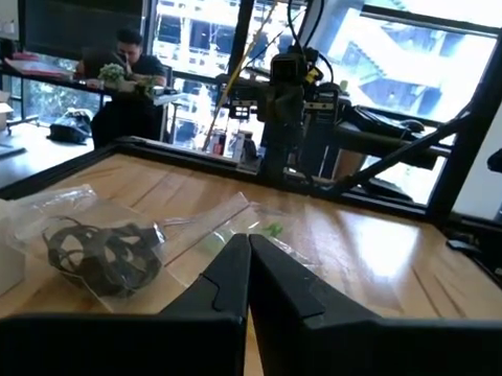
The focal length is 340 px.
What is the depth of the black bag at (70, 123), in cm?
373.0
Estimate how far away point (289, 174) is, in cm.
76.7
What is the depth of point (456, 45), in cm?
257.9
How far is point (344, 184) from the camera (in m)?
0.777
